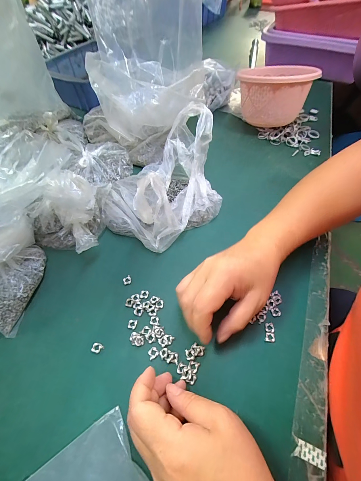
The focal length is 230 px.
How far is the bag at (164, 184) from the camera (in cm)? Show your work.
Endpoints: (213, 118), (106, 227)
Real span ≈ 22.5 cm
Span in the image = √((213 − 106)² + (227 − 118)²) = 153 px
Distance from the camera = focal length × real span / span in the image = 230 × 22.5 / 153 = 33.8 cm
